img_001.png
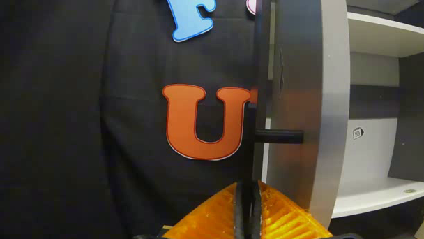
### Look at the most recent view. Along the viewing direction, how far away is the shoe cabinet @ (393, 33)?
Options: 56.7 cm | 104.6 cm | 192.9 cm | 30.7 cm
30.7 cm

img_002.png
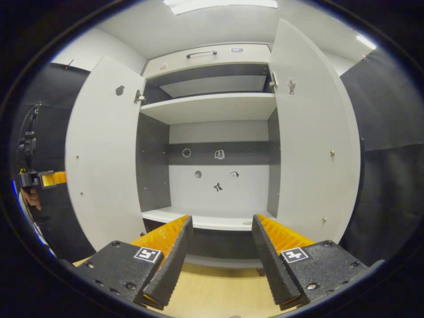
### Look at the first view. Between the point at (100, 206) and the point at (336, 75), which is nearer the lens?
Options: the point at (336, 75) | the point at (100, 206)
the point at (336, 75)

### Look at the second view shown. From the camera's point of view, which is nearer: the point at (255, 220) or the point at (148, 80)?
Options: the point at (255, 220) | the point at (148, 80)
the point at (255, 220)

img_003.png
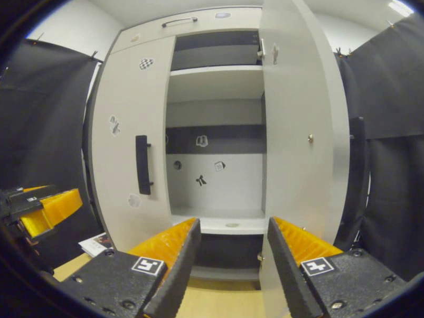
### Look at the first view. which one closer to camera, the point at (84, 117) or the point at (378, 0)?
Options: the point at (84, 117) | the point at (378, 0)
the point at (378, 0)

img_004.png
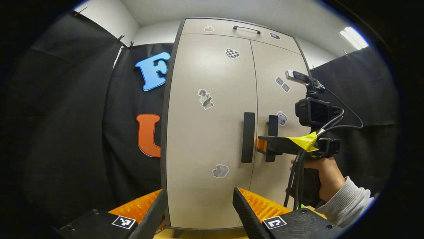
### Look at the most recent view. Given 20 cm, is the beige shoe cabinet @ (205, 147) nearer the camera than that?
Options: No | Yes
No

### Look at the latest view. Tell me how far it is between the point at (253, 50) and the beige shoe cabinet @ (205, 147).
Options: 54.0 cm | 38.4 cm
38.4 cm

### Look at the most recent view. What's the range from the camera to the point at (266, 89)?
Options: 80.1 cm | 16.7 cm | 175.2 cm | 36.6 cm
36.6 cm

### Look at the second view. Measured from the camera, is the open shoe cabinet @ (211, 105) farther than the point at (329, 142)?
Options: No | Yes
Yes

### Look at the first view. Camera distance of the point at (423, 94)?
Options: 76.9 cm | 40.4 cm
40.4 cm

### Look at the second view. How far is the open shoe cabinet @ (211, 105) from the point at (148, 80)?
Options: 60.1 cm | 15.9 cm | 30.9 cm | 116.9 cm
30.9 cm

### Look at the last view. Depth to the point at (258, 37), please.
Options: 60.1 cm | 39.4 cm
39.4 cm

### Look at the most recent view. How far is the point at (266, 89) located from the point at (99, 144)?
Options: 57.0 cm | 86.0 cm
86.0 cm

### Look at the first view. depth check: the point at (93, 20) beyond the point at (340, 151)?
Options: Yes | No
Yes

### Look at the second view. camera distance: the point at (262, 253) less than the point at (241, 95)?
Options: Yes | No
Yes

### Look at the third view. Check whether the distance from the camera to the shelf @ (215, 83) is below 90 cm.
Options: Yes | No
Yes

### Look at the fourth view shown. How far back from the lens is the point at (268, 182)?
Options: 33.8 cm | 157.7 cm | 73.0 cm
33.8 cm

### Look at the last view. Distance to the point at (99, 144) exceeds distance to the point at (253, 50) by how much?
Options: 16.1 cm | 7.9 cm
16.1 cm

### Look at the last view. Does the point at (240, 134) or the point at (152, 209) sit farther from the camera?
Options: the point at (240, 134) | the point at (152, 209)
the point at (240, 134)

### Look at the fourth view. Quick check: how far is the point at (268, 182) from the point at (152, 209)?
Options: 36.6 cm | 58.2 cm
36.6 cm

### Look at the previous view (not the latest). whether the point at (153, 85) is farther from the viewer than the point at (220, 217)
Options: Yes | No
No

